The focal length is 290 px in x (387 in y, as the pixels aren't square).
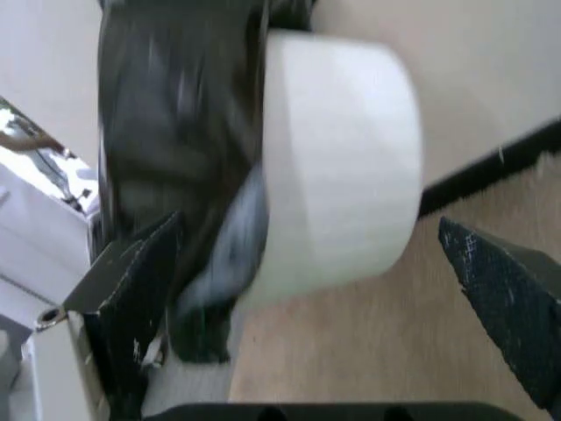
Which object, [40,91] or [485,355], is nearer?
[485,355]

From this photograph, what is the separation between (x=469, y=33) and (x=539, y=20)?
0.260 ft

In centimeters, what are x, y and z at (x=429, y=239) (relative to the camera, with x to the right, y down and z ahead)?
(31.3, 4.4, 58.1)

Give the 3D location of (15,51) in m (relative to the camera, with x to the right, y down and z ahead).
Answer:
(-0.547, -0.249, 0.585)

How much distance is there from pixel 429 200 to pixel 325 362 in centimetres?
34.9

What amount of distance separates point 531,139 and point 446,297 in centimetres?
24.2

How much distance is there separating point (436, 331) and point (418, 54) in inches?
13.74

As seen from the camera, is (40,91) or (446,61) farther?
(40,91)

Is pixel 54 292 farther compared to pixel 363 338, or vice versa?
pixel 54 292

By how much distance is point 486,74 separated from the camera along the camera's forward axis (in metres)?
0.422

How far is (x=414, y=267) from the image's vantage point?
22.86 inches

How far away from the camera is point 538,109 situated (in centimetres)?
43.6

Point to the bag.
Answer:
(175, 176)

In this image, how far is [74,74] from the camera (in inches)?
23.22

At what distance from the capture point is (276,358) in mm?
775

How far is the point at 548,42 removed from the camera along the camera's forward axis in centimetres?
38.3

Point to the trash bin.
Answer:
(342, 167)

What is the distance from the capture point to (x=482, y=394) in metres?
0.405

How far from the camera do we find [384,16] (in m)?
0.407
